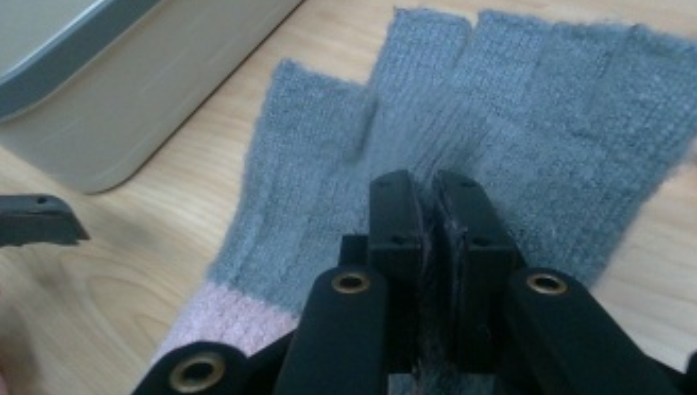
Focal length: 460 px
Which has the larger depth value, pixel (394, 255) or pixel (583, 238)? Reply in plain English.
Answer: Pixel (583, 238).
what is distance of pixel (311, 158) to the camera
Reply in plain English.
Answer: Its depth is about 15.1 cm.
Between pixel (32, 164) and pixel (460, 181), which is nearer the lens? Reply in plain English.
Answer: Pixel (460, 181).
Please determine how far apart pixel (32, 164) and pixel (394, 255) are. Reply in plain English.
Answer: Just about 24.4 cm.
